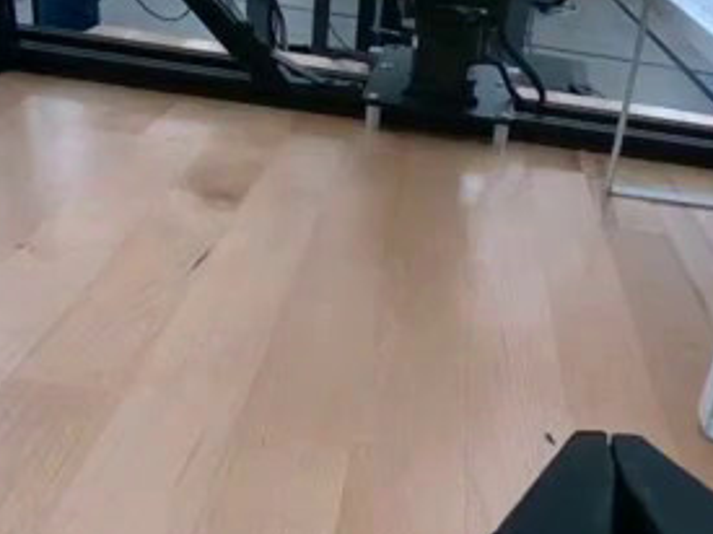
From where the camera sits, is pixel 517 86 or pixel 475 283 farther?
pixel 517 86

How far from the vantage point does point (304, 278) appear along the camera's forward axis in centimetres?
46.8

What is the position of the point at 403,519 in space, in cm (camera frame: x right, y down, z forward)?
(1.7, 9.2, 30.3)

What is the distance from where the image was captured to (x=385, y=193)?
0.59 metres

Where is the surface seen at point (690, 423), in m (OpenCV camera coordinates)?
(0.154, 0.072, 0.364)

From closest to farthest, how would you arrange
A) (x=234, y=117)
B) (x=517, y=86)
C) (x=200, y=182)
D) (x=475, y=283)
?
(x=475, y=283) < (x=200, y=182) < (x=234, y=117) < (x=517, y=86)

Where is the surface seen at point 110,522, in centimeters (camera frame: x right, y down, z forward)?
(-8.1, 8.7, 30.0)

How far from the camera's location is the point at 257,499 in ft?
1.02

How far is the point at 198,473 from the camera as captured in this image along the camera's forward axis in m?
0.32

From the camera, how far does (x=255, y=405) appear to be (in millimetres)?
364

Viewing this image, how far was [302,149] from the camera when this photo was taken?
2.125 feet

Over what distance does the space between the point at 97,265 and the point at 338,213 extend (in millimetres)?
150

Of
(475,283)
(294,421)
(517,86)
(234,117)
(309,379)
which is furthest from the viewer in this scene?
(517,86)

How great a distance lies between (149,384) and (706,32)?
0.32m

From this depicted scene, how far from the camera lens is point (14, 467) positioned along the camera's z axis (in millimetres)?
323

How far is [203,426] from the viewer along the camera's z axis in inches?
13.77

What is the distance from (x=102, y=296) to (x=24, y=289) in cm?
3.6

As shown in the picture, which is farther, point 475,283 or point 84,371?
point 475,283

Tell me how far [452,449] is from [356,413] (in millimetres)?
45

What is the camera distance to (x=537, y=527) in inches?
2.90

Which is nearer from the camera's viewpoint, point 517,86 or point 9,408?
point 9,408

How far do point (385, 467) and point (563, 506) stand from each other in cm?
25.8

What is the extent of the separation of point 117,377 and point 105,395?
0.01m
